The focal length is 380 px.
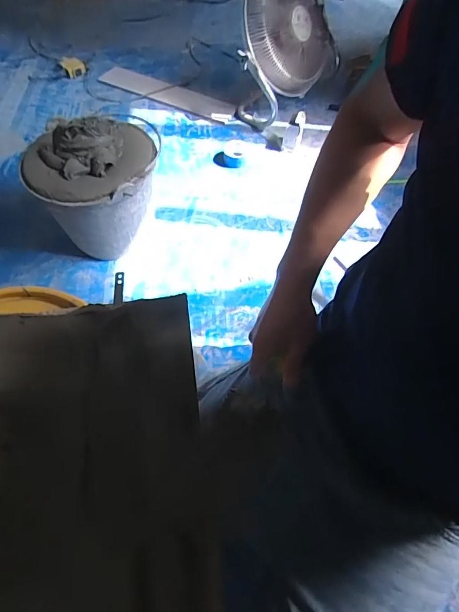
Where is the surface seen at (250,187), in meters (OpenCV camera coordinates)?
(0.067, -0.366, 1.180)

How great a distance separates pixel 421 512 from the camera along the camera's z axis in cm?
45.6

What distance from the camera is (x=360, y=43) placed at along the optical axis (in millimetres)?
1589

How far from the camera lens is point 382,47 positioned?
50.69 inches

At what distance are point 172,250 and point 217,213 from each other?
0.19 metres

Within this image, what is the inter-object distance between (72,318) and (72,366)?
6.9 cm

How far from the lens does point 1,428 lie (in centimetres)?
44.5

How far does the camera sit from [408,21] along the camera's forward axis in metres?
0.29

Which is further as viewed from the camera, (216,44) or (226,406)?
(216,44)

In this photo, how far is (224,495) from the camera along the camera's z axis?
0.49 meters

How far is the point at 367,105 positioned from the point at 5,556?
0.61 metres

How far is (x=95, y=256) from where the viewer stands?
1.02 meters

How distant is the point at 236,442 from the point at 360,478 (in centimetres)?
16.7

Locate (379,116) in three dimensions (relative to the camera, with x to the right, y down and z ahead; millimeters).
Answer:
(160, -201, 404)

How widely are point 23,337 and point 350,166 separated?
46.1 centimetres

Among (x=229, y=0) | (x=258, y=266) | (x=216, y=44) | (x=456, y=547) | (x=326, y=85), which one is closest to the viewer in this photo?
(x=456, y=547)

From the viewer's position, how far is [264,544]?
462 mm

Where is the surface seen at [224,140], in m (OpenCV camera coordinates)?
(-0.016, -0.555, 1.277)

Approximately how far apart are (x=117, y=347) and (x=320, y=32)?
138.4 cm

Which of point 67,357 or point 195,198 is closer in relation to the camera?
point 67,357

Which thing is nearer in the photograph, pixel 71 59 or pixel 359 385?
pixel 359 385

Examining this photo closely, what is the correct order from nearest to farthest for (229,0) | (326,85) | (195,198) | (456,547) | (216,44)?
(456,547), (195,198), (326,85), (216,44), (229,0)

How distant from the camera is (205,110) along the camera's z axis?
4.476 feet
